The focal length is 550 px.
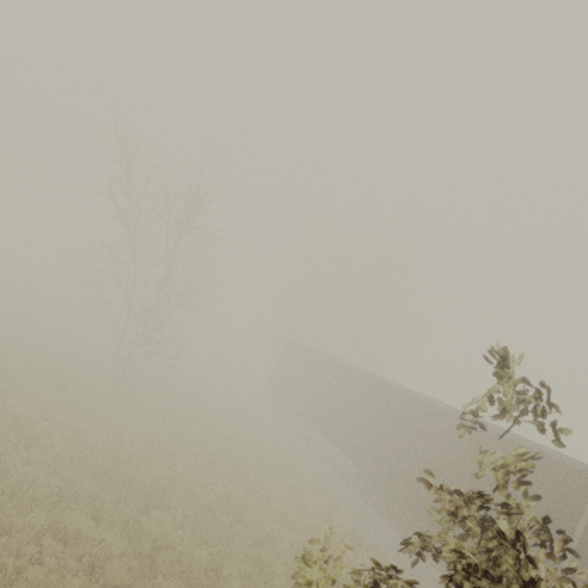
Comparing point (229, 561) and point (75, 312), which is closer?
point (229, 561)

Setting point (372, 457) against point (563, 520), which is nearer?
point (563, 520)

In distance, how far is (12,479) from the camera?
39.3 ft

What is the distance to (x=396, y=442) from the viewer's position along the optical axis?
67.0 feet

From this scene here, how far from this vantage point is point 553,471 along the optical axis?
1320cm

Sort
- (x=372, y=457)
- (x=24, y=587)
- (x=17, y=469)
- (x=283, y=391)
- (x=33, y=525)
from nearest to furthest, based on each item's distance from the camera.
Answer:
(x=24, y=587) → (x=33, y=525) → (x=17, y=469) → (x=372, y=457) → (x=283, y=391)

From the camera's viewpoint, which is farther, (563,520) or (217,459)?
(217,459)

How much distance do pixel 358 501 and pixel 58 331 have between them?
69.2 ft

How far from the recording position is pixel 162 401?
25.9 m

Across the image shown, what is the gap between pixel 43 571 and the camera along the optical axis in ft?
29.3

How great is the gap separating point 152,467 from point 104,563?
6.69m

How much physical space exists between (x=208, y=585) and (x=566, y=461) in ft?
31.3

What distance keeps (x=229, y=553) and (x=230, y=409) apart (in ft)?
65.6

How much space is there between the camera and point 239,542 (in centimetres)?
1327

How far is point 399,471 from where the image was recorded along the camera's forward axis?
763 inches

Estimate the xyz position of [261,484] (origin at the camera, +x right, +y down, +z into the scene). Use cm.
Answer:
(-106, 687, 1914)

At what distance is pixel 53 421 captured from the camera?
16.7 metres

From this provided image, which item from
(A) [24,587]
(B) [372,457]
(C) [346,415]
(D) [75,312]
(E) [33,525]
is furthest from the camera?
(D) [75,312]

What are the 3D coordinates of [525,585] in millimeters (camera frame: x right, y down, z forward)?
(1262, 1601, 2667)

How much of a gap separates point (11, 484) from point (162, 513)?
312 centimetres

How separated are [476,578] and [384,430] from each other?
1899 centimetres
